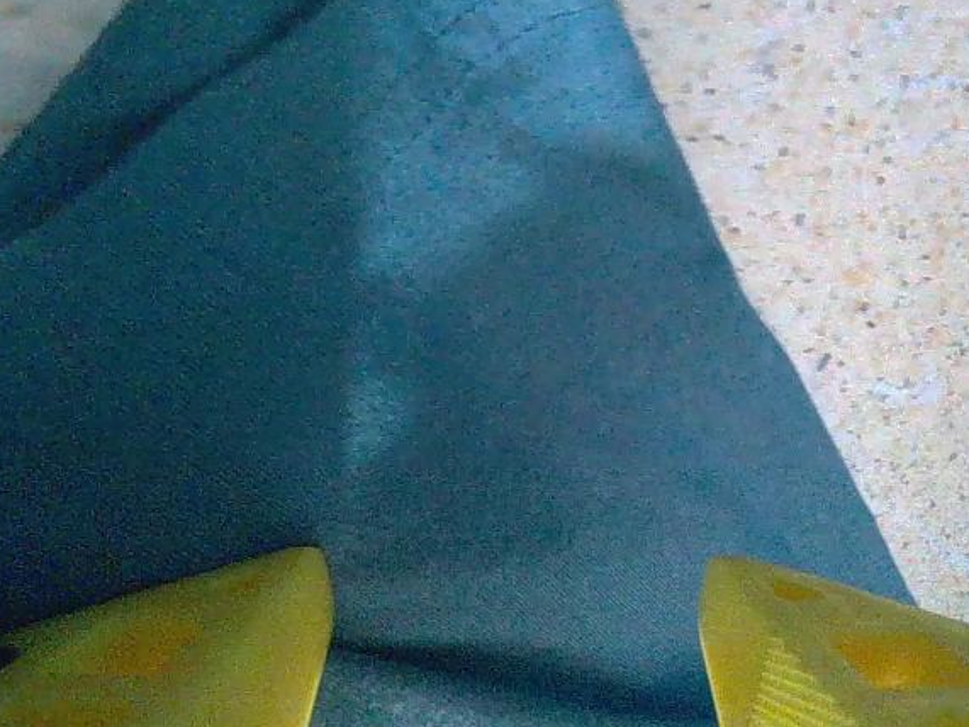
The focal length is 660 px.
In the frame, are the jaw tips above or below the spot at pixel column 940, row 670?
Above.

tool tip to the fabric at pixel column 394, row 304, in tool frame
0.7 inches left; 1.4 inches up; 0.8 inches forward.

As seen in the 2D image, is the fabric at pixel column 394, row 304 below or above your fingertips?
Above.

